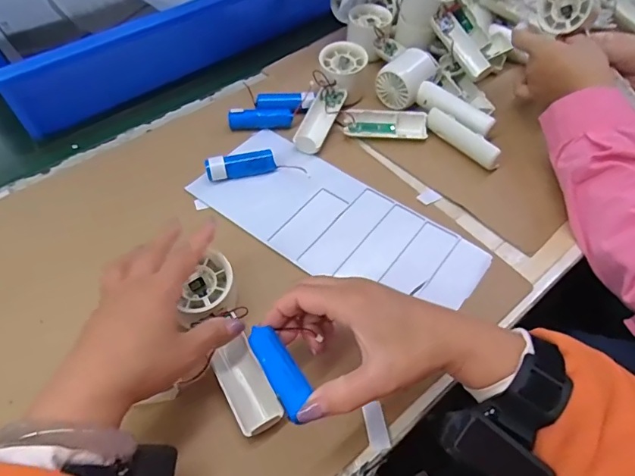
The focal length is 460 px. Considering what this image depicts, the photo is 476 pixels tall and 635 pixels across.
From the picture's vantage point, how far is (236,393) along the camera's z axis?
1.168ft

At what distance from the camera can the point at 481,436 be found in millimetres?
302

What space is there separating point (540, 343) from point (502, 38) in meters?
0.437

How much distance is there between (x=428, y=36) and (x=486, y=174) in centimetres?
20.2

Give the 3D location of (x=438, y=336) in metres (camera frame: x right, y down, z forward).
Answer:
(0.080, 0.065, 0.308)

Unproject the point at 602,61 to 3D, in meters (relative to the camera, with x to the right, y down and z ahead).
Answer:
(0.292, -0.182, 0.477)

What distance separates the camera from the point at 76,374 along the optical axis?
0.843 feet

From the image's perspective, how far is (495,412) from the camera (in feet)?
1.013

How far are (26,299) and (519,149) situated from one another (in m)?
0.537

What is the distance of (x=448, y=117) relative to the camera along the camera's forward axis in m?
0.522

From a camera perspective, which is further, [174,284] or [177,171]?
[177,171]

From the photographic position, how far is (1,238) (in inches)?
17.92

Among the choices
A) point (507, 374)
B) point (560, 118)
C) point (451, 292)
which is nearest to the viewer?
point (507, 374)

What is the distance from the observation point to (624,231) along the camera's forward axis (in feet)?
1.340

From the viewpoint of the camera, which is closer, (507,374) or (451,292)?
(507,374)

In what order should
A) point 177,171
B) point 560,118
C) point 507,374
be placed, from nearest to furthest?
1. point 507,374
2. point 560,118
3. point 177,171

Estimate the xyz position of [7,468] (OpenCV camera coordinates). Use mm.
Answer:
(-148, 110, 222)

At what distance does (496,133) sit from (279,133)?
25.5cm

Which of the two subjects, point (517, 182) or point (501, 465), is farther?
point (517, 182)

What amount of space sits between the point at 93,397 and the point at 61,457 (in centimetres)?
3.0

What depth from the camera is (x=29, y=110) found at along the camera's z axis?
509 millimetres

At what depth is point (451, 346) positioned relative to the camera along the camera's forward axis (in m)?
0.307

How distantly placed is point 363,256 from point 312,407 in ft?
0.642
